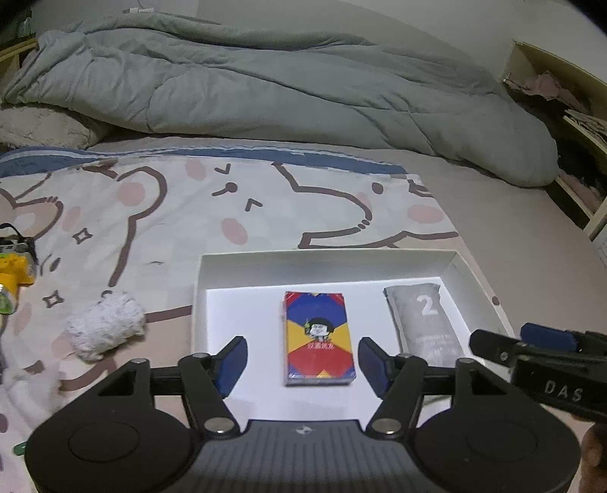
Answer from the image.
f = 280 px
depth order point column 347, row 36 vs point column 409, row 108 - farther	Point column 347, row 36.
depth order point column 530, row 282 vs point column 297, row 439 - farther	Point column 530, row 282.
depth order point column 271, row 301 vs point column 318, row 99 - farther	Point column 318, row 99.
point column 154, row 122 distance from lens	47.4 cm.
